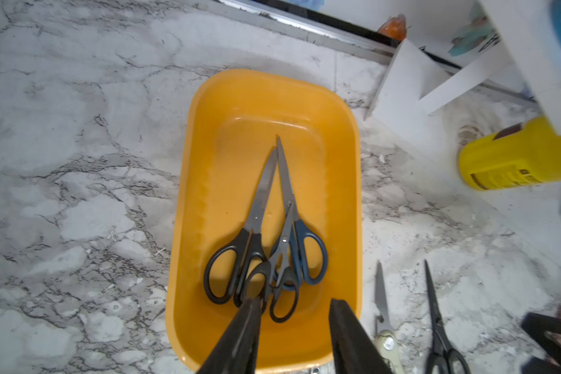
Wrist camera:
**Question:** In gripper-forward terms, how far away is the blue-handled scissors at [302, 231] from the tips?
**Answer:** 13.5cm

**Question:** The black-handled scissors at [251, 235]: left or right of the hand?
**Answer:** left

**Question:** For the blue-handled scissors at [302, 231], what's the left/right correction for the gripper?
**Answer:** right 1.0cm

**Question:** How far forward, along the gripper's axis, is the black-handled scissors at [251, 235] from the tips of the jaws?
**Answer:** 12.5cm

